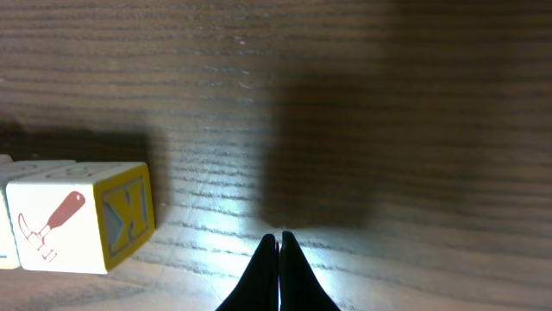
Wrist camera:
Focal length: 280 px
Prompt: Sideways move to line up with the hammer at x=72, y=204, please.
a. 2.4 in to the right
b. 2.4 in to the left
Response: b. 2.4 in to the left

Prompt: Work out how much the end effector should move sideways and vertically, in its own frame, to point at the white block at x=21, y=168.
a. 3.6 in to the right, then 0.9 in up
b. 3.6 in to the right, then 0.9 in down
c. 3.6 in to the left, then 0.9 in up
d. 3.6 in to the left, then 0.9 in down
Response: c. 3.6 in to the left, then 0.9 in up

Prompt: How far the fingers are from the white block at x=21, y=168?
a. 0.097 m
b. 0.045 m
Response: a. 0.097 m

